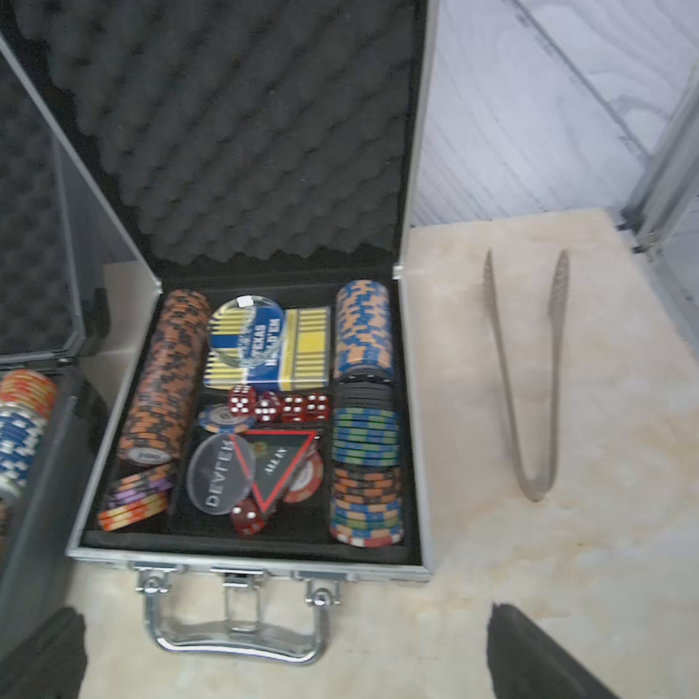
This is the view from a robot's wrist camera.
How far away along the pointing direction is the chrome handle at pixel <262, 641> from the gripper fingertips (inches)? 2.9 inches
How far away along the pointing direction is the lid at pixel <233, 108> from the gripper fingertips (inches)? 8.6 inches
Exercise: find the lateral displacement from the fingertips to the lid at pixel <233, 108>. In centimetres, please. 3.6 centimetres left
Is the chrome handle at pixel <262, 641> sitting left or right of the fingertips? left
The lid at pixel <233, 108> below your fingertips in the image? no
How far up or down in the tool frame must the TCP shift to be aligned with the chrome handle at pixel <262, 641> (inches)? 5.2 inches down
